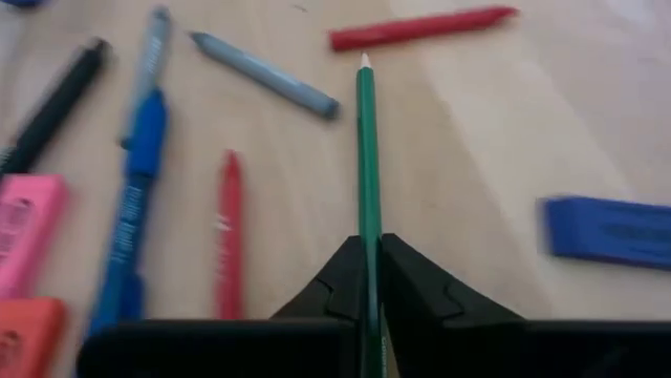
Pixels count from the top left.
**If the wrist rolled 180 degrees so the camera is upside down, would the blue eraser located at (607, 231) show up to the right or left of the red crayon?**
left

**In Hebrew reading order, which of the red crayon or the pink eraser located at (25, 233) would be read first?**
the red crayon

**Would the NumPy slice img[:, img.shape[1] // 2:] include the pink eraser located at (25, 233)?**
no

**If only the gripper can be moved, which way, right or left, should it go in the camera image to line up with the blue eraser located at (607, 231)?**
right

